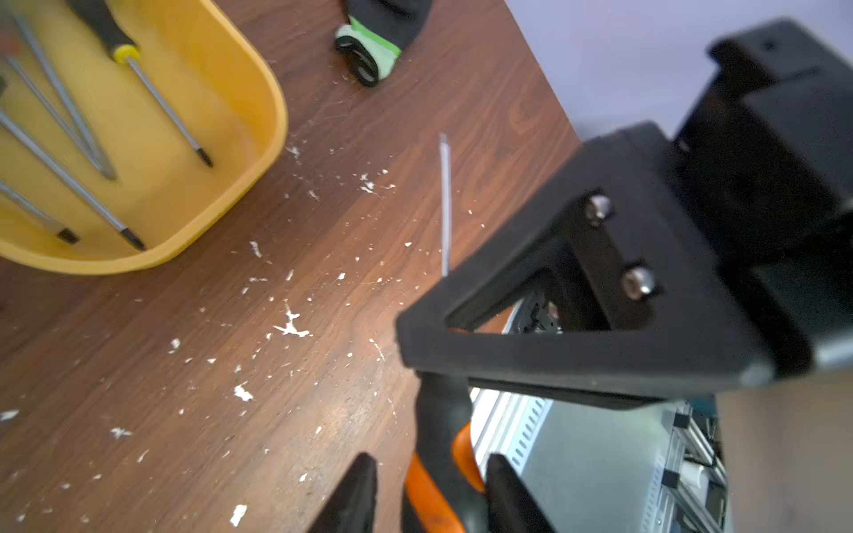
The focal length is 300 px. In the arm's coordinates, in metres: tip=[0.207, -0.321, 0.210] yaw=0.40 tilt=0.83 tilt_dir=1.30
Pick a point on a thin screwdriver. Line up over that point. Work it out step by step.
Thin screwdriver: at (122, 50)
Spot straight below the gripper: (427, 457)
Error right in the picture ≈ -0.124 m
Error up in the picture ≈ 0.210 m
Picture right, in the arm's axes = (cos(yaw), sin(yaw)) = (cos(0.40), sin(0.40)) = (0.921, 0.389)
Picture up, in the arm's axes = (-sin(yaw), cos(yaw)) = (-0.389, 0.921)
Move = error right × picture right + error up × picture up = -0.124 × (0.921, 0.389) + 0.210 × (-0.389, 0.921) = (-0.196, 0.145) m
New position = tip + move = (0.207, -0.321) + (-0.196, 0.145) = (0.011, -0.176) m
Distance to move = √((-0.196)² + 0.145²) = 0.244 m
Lined up already (within 0.02 m)? 0.244 ≥ 0.02, so no
